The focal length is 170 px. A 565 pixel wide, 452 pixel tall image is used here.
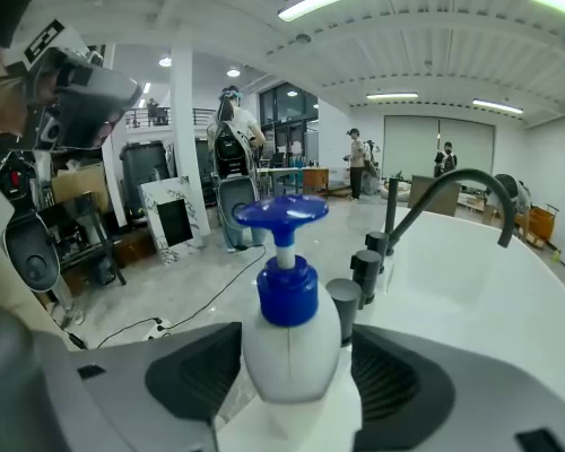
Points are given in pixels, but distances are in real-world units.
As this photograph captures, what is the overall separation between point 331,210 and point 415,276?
8.052 feet

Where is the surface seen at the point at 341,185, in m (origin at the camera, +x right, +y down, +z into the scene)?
(1.874, -1.301, 5.216)

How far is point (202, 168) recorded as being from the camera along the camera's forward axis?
2.406m

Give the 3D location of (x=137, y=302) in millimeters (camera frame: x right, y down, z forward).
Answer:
(-1142, 562, 1026)

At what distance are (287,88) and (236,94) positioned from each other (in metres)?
7.514

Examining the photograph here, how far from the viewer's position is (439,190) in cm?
28.5

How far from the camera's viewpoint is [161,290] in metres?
1.166

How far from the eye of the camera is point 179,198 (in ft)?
5.096

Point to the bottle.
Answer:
(289,337)

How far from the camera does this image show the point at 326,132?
6.167 metres

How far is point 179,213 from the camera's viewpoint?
61.94 inches

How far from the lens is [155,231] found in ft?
4.629

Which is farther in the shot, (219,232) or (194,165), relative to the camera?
(219,232)

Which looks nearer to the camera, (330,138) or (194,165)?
(194,165)

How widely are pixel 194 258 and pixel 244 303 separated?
0.922m

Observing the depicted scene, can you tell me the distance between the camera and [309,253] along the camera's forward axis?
1658 mm

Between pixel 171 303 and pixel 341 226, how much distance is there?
2.158m

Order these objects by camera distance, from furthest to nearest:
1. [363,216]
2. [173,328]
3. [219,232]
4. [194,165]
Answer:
1. [363,216]
2. [219,232]
3. [194,165]
4. [173,328]
